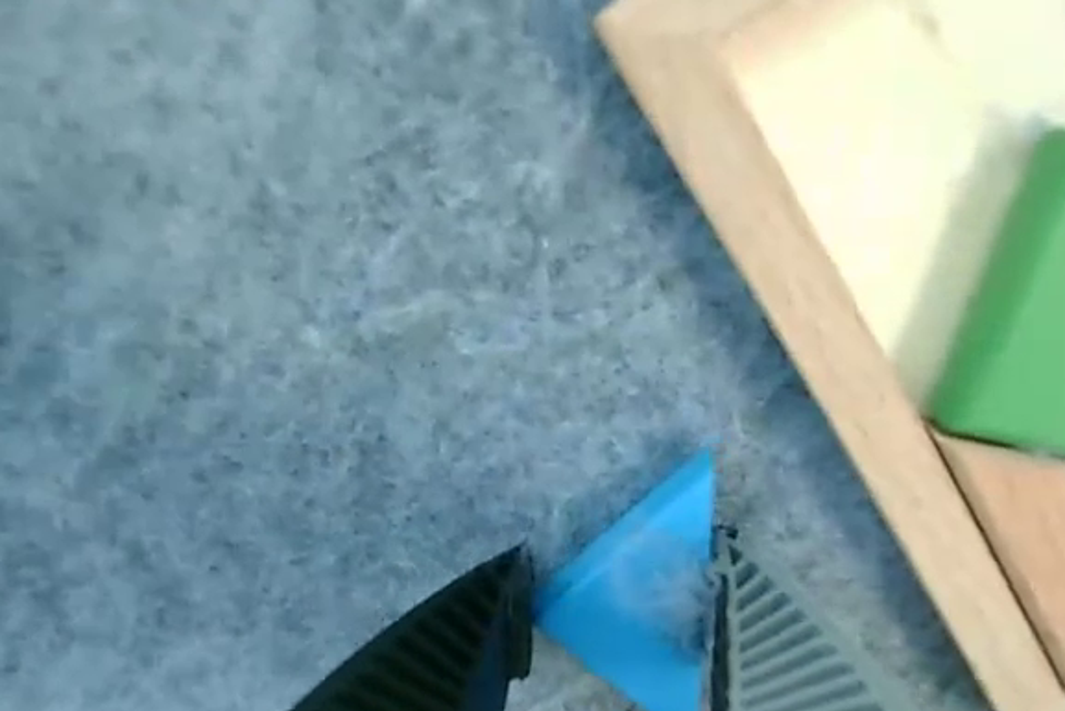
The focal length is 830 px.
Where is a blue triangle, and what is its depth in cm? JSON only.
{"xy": [610, 608], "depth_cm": 11.6}
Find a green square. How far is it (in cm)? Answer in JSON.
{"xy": [1064, 364], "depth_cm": 9.7}
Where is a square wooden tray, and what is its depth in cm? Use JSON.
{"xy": [698, 65], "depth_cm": 8.6}
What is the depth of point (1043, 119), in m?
0.094
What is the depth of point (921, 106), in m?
0.093
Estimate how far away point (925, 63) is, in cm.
9.2
